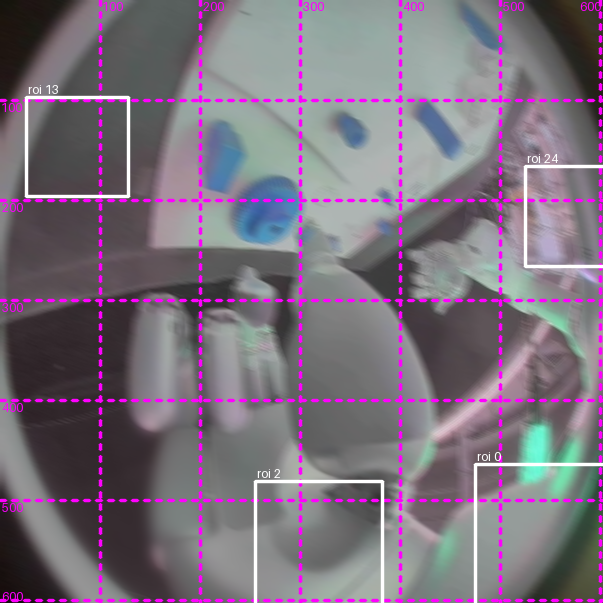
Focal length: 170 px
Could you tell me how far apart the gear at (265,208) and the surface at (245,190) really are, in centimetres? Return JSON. {"value_cm": 1.9}
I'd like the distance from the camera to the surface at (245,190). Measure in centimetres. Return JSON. {"value_cm": 11.6}
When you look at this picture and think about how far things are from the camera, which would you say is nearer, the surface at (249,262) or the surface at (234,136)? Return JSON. {"value": "surface at (234,136)"}
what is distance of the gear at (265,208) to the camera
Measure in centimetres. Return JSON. {"value_cm": 12.4}
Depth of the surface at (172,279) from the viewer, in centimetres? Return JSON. {"value_cm": 16.9}
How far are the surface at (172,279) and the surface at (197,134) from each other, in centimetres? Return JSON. {"value_cm": 15.0}
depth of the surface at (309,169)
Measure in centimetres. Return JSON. {"value_cm": 12.6}
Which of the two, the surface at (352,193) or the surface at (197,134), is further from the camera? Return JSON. {"value": "surface at (352,193)"}
